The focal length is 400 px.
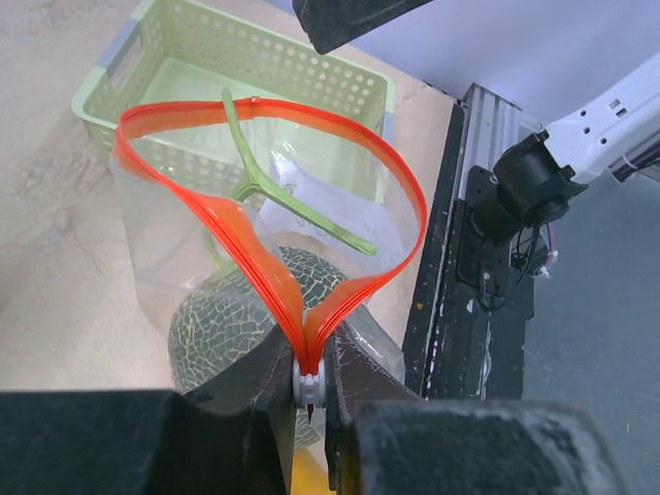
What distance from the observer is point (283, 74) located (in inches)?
20.06

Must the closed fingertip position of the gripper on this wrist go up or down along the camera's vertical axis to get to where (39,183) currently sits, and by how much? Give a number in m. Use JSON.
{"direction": "up", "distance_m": 0.091}

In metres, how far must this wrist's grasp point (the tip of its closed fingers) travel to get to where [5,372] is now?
0.305

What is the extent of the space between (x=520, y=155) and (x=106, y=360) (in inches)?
17.52

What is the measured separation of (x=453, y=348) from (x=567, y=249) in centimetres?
26.7

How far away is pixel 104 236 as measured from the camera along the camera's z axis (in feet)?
1.250

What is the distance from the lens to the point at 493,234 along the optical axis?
0.511m

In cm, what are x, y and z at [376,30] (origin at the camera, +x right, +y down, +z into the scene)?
(6.9, -36.4, 65.8)

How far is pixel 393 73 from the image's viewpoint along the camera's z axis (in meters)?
0.653

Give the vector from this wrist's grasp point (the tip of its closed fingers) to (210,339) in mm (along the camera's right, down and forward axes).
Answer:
(-52, 18, 46)

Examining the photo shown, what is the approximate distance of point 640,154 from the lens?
0.665 metres

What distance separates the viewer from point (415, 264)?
487 mm

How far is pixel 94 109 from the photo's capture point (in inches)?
14.27

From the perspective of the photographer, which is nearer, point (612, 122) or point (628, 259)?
point (612, 122)

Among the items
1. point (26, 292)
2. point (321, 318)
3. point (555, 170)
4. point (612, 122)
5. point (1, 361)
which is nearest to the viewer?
point (321, 318)

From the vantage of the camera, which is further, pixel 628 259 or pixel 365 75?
pixel 628 259

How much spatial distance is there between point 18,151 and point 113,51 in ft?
0.454

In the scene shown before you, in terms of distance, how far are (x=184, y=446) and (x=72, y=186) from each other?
1.431 ft

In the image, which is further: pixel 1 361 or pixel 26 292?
pixel 26 292

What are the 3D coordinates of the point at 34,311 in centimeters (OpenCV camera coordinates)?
(-25.4, 5.1, 33.4)

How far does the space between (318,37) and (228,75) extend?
0.454m

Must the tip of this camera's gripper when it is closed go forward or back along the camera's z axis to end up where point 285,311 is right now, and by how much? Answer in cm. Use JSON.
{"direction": "back", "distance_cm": 3.5}

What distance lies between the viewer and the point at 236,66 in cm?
50.7

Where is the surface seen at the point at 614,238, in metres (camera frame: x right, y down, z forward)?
(0.437, -0.019, 0.621)

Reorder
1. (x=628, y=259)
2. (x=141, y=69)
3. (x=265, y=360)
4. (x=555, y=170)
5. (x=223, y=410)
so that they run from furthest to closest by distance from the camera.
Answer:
1. (x=628, y=259)
2. (x=141, y=69)
3. (x=555, y=170)
4. (x=265, y=360)
5. (x=223, y=410)

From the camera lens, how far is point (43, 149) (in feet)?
1.319

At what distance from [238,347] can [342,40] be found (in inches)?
5.25
